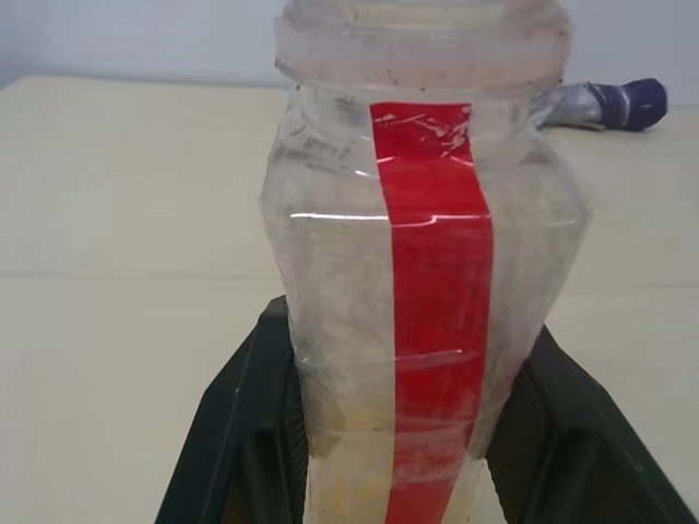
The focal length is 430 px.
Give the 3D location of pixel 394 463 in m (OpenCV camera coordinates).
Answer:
(0.007, 0.032, 0.069)

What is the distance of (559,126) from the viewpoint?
1.611 feet

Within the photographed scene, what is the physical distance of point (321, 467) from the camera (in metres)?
0.074

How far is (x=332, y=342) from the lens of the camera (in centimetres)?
6.1

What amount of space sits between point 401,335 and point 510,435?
2.6cm

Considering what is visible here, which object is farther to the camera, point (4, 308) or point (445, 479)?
point (4, 308)

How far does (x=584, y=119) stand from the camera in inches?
18.98

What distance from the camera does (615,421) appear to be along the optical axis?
0.060 m

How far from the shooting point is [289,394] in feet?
0.204

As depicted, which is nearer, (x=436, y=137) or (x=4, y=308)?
(x=436, y=137)

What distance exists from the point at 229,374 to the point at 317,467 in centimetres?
2.5

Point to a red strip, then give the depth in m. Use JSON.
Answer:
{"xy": [430, 274], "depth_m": 0.056}

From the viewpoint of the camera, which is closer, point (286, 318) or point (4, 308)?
point (286, 318)

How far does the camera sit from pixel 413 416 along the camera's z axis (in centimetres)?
6.4

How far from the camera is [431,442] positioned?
0.066m

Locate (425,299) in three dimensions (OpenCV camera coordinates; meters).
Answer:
(0.010, 0.005, 0.057)

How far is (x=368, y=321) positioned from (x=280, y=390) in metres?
0.016

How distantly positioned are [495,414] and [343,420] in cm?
2.4
